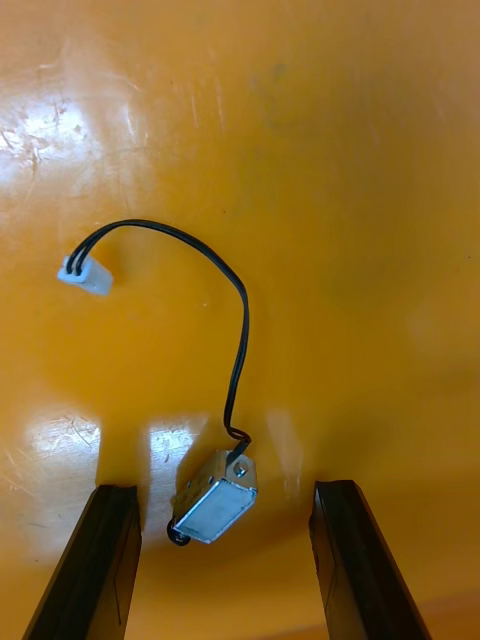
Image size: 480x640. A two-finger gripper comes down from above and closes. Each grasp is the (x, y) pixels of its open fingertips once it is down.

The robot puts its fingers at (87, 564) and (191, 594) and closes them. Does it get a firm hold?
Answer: No

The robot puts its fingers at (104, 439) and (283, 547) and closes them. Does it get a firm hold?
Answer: Yes

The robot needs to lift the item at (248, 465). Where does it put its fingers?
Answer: [[150, 464], [265, 517]]

